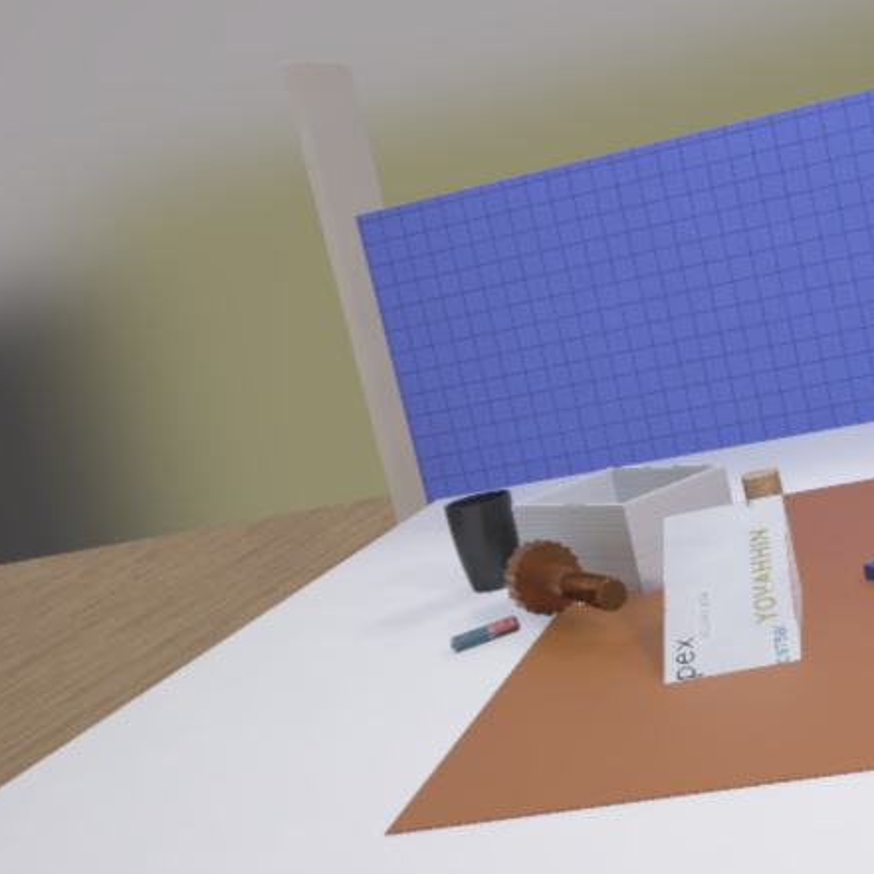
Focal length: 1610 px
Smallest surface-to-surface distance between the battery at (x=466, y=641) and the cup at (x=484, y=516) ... 11.8 cm
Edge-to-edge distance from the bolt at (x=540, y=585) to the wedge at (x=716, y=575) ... 2.8 cm
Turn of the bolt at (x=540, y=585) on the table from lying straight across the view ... 68 deg
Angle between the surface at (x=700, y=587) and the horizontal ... 23 deg
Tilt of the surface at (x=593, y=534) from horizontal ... 90 deg
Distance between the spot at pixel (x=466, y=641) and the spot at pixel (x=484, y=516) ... 14.9 cm
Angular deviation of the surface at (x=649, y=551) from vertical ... 0 deg
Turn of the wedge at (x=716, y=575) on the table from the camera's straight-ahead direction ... 15 deg
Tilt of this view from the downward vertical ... 83 deg
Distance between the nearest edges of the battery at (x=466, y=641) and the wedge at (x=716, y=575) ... 10.9 cm
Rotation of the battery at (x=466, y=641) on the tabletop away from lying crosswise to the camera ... 22 deg
